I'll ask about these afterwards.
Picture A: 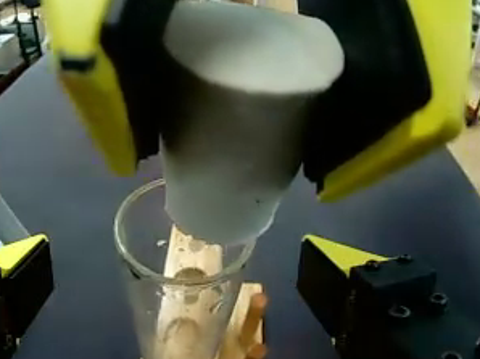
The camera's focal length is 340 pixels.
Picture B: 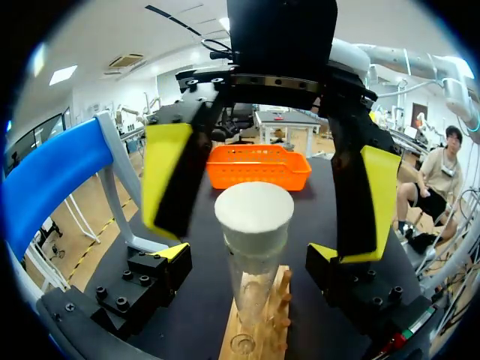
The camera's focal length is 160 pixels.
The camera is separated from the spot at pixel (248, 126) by 285.7 centimetres.
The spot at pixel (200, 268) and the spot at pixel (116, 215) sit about 18.7 centimetres from each other.
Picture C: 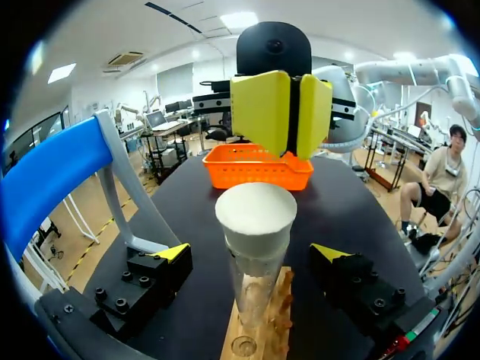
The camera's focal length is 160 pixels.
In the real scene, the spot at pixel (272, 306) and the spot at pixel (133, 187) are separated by 24.4 centimetres, point to point.
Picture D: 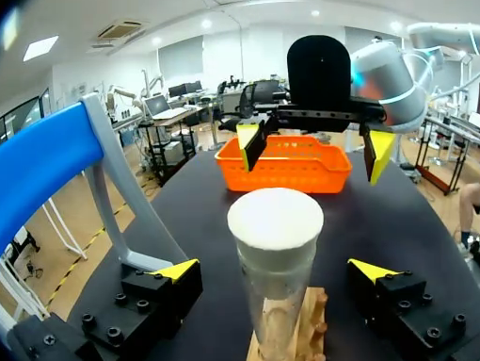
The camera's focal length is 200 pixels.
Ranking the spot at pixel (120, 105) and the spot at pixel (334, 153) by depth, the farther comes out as the spot at pixel (120, 105).
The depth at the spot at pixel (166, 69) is 514.0 centimetres.
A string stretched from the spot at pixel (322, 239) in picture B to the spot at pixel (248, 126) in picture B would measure 286.2 centimetres.
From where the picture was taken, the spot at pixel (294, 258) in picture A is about 29.4 centimetres away.
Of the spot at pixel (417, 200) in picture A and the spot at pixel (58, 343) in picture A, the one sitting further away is the spot at pixel (417, 200) in picture A.
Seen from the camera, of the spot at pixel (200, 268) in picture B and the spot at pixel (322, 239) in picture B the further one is the spot at pixel (322, 239) in picture B.
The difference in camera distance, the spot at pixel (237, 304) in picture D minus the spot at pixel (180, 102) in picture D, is -472.6 centimetres.
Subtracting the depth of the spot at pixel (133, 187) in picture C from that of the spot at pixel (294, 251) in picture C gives 8.0 centimetres.
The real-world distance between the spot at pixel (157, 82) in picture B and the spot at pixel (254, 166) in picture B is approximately 650.1 centimetres.
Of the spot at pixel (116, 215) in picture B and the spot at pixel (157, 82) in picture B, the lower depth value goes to the spot at pixel (116, 215) in picture B.
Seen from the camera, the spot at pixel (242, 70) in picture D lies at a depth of 467.4 centimetres.
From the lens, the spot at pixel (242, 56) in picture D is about 447.7 centimetres away.
